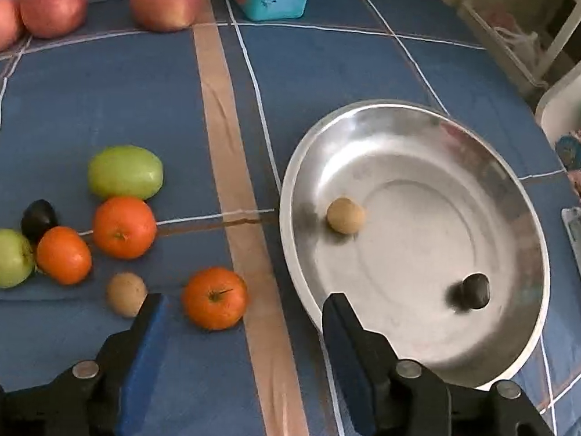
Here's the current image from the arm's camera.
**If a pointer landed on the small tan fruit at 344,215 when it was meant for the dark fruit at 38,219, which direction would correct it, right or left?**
Left

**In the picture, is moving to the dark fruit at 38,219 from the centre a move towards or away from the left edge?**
Towards

